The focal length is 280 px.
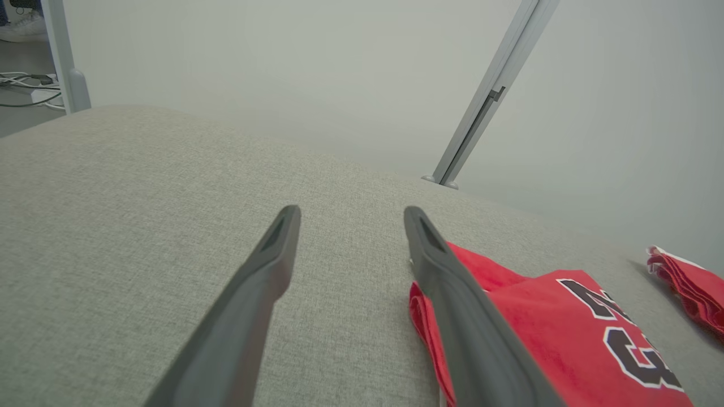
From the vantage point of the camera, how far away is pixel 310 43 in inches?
24.14

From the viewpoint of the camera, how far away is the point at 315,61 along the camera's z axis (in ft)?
2.075

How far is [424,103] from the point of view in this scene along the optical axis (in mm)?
658

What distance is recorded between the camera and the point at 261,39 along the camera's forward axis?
618 millimetres

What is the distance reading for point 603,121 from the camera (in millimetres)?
638

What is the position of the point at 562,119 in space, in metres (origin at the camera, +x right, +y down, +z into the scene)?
(0.484, -0.182, 0.650)

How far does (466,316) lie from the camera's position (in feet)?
0.209

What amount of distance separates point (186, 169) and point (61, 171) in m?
0.105

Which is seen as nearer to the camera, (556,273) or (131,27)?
(556,273)

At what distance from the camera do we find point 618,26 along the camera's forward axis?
539mm

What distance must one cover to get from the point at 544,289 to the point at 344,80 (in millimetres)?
582

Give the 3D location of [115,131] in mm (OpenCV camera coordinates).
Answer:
(-297, -76, 322)

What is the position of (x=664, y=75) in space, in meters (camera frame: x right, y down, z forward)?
(0.673, -0.266, 0.570)

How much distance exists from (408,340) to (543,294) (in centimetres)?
11.9

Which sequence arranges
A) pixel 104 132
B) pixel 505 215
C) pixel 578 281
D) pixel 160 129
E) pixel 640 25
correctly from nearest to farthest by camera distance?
pixel 578 281 → pixel 104 132 → pixel 160 129 → pixel 505 215 → pixel 640 25

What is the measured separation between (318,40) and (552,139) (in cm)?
61.4

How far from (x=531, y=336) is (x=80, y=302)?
0.980 feet

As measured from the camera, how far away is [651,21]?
0.525 meters

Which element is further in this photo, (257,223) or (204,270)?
(257,223)

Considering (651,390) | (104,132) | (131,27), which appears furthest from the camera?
(131,27)

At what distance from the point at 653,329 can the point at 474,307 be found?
1.280ft

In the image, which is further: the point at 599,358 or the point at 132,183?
the point at 132,183

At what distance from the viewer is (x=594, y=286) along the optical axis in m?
0.251
